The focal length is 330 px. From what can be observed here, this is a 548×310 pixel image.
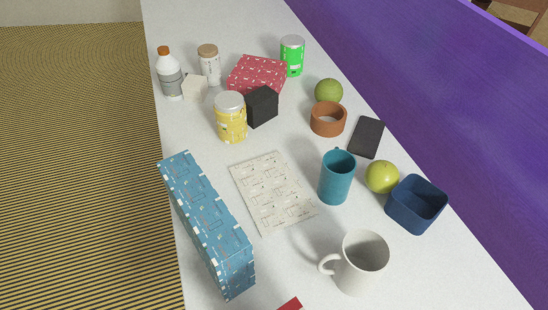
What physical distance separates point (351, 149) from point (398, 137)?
268 mm

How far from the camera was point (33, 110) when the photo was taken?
7.449 feet

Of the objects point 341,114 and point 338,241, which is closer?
point 338,241

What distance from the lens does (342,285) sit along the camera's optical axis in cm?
57.4

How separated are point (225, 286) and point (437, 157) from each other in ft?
2.091

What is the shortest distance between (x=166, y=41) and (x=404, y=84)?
2.683ft

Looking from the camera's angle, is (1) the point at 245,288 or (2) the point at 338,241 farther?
(2) the point at 338,241

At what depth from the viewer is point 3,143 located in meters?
2.065

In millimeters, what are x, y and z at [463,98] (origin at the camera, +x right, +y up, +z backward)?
(424, 127, -729)

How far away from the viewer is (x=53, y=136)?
210.7cm

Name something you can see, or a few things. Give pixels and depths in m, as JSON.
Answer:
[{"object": "box", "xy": [261, 106], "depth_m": 0.829}, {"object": "bottle", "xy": [169, 74], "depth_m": 0.875}, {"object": "jar", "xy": [231, 117], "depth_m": 0.755}, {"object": "can", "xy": [293, 53], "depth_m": 0.955}]

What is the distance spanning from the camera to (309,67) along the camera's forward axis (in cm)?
106.0

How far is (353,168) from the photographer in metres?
0.639

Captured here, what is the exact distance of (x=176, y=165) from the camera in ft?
1.883

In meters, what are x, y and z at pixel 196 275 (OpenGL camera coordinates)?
(-0.145, -0.225, -0.607)

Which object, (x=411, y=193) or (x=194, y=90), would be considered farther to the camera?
(x=194, y=90)

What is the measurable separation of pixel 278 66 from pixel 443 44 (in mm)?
431

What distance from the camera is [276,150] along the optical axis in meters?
0.817
